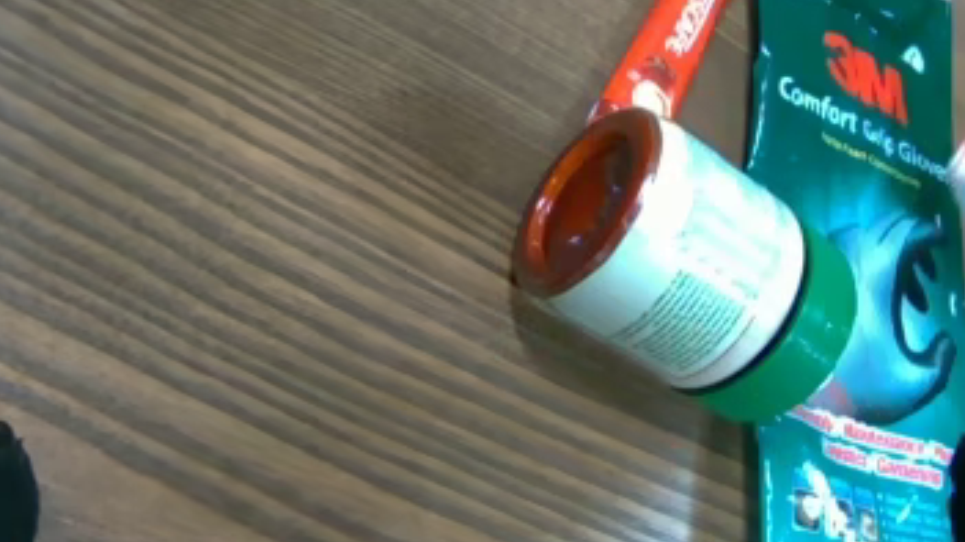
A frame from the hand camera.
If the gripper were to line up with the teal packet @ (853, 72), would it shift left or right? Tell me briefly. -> Right for the teal packet @ (853, 72).
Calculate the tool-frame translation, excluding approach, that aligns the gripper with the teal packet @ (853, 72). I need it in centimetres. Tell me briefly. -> It's 15.5 cm right and 6.8 cm down.
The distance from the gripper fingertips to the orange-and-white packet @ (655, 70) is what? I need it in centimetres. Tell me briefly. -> The fingertips are 24.9 cm from the orange-and-white packet @ (655, 70).
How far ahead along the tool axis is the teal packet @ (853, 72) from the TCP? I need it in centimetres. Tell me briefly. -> Looks like 29.5 cm.
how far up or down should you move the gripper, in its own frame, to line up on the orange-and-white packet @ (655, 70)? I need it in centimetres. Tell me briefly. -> Move the gripper 4.5 cm down.
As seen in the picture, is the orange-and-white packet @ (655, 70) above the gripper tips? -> Yes.
